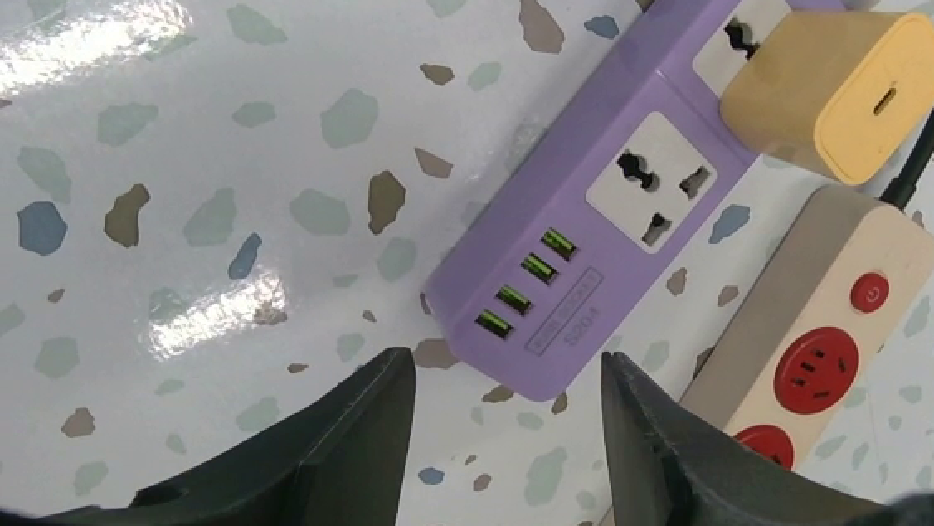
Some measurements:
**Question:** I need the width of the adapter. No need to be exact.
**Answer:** I'd estimate 5 cm.

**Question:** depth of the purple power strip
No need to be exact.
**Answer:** That's 20 cm.

